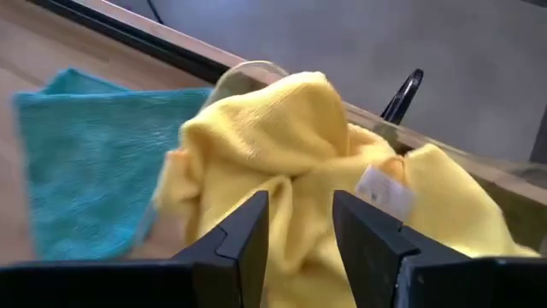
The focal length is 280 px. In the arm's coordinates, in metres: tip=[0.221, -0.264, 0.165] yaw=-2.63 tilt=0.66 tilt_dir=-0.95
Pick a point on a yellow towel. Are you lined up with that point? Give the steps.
Yellow towel: at (272, 140)
Where the gripper would land, going straight down: (304, 217)
Gap right in the picture ≈ -0.020 m
Gap up in the picture ≈ 0.048 m
Picture right, in the arm's axes = (cos(yaw), sin(yaw)) = (cos(-2.63), sin(-2.63)) = (-0.872, -0.490)
Picture up, in the arm's axes = (-sin(yaw), cos(yaw)) = (0.490, -0.872)
Move = gap right × picture right + gap up × picture up = -0.020 × (-0.872, -0.490) + 0.048 × (0.490, -0.872) = (0.041, -0.032) m
New position = tip + move = (0.221, -0.264) + (0.041, -0.032) = (0.262, -0.296) m
Distance to move = √(0.041² + (-0.032)²) = 0.052 m
Lined up (within 0.02 m)? 0.052 ≥ 0.02, so no
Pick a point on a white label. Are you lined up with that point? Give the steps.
White label: at (379, 189)
Where the gripper would land, going straight down: (304, 217)
Gap right in the picture ≈ 0.051 m
Gap up in the picture ≈ 0.019 m
Picture right, in the arm's axes = (cos(yaw), sin(yaw)) = (cos(-2.63), sin(-2.63)) = (-0.872, -0.490)
Picture up, in the arm's axes = (-sin(yaw), cos(yaw)) = (0.490, -0.872)
Move = gap right × picture right + gap up × picture up = 0.051 × (-0.872, -0.490) + 0.019 × (0.490, -0.872) = (-0.035, -0.042) m
New position = tip + move = (0.221, -0.264) + (-0.035, -0.042) = (0.186, -0.306) m
Distance to move = √((-0.035)² + (-0.042)²) = 0.055 m
Lined up (within 0.02 m)? 0.055 ≥ 0.02, so no
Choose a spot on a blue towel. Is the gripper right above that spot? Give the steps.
Blue towel: at (99, 128)
Where the gripper would land, going straight down: (304, 217)
Gap right in the picture ≈ -0.223 m
Gap up in the picture ≈ 0.101 m
Picture right, in the arm's axes = (cos(yaw), sin(yaw)) = (cos(-2.63), sin(-2.63)) = (-0.872, -0.490)
Picture up, in the arm's axes = (-sin(yaw), cos(yaw)) = (0.490, -0.872)
Move = gap right × picture right + gap up × picture up = -0.223 × (-0.872, -0.490) + 0.101 × (0.490, -0.872) = (0.244, 0.021) m
New position = tip + move = (0.221, -0.264) + (0.244, 0.021) = (0.465, -0.243) m
Distance to move = √(0.244² + 0.021²) = 0.245 m
Lined up (within 0.02 m)? 0.245 ≥ 0.02, so no
